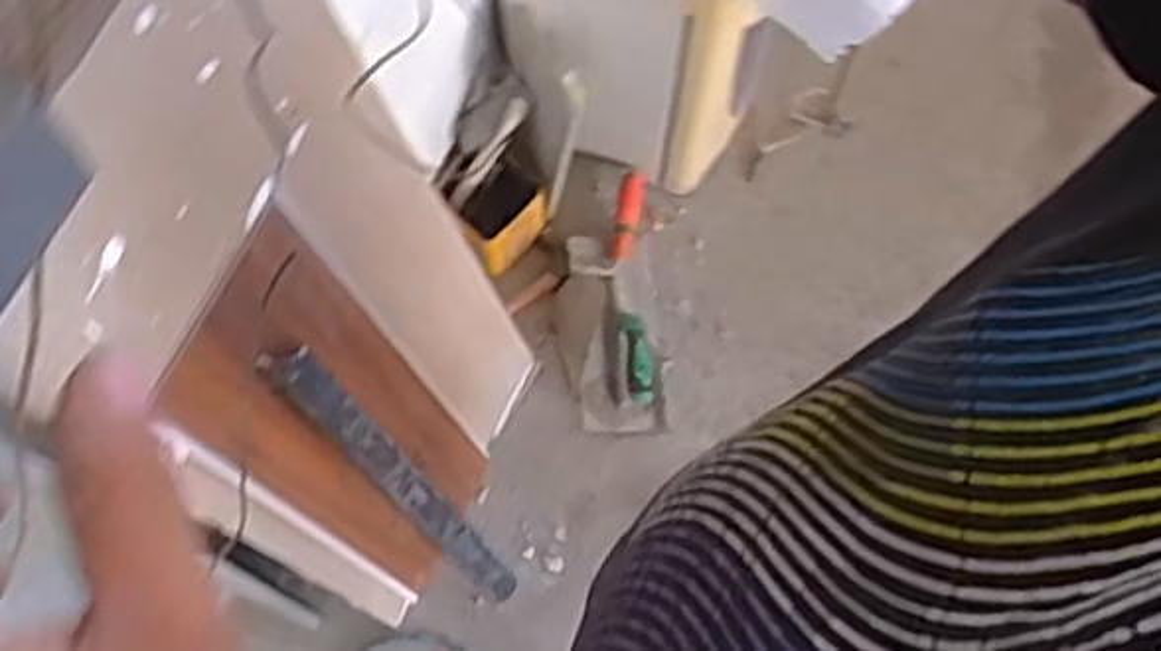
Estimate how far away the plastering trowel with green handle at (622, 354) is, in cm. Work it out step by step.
Opposite edges: (615, 274), (622, 434)
Actual size ≈ 21.4 cm
Size in the image = √((622 - 615)² + (434 - 274)²) = 160 px
Focal length ≈ 1190 px
Distance = focal length · actual size / size in the image = 1190 · 21.4 / 160 = 159.2 cm
